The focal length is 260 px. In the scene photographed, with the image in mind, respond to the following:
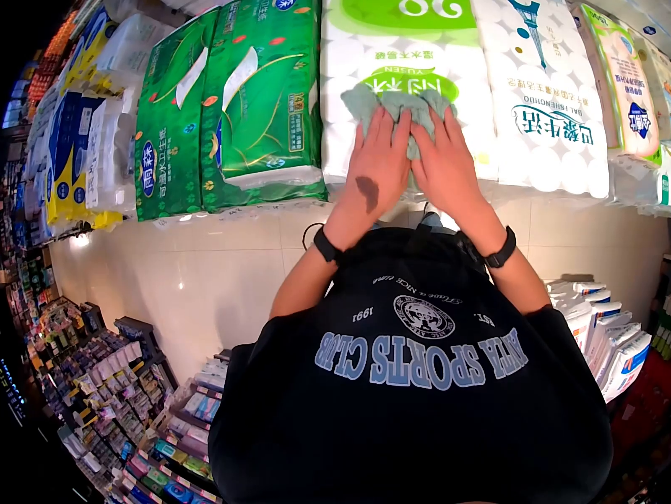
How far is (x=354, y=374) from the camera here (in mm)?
221

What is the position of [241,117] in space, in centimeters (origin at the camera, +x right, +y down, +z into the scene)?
(-15.9, -21.3, 35.6)

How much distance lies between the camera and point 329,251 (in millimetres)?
349

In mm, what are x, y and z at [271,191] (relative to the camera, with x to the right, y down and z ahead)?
(-130, -118, 496)

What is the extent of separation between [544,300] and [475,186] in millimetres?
220

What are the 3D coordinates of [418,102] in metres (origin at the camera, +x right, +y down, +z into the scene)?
(0.107, -0.209, 0.301)

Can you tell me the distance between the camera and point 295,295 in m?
0.385

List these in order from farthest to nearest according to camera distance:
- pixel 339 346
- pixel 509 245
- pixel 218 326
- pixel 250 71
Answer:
pixel 218 326 → pixel 250 71 → pixel 509 245 → pixel 339 346

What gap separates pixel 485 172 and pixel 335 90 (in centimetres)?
27.3

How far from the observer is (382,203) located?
332mm

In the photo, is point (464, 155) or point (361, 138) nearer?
point (464, 155)

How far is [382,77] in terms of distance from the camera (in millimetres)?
337

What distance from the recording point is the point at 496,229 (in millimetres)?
306

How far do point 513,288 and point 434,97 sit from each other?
0.304 metres

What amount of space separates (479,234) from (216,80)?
2.121 ft

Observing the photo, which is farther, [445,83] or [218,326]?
[218,326]

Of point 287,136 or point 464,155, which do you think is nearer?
point 464,155

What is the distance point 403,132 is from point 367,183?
0.092 metres

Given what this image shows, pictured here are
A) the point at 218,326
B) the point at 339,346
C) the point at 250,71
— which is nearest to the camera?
the point at 339,346

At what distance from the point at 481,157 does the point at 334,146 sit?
0.756 ft

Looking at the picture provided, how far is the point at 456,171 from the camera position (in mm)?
307

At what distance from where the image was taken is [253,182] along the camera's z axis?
445mm

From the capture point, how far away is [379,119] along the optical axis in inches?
13.14
